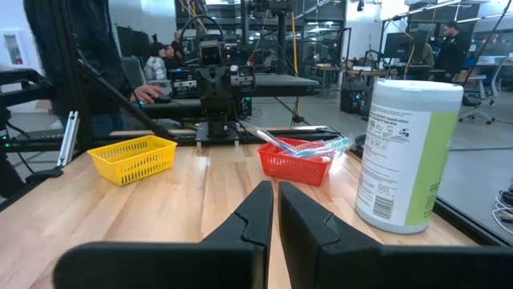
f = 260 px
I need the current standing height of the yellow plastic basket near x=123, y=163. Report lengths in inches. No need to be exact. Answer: approximately 2 inches
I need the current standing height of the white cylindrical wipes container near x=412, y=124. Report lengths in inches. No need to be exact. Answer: approximately 8 inches
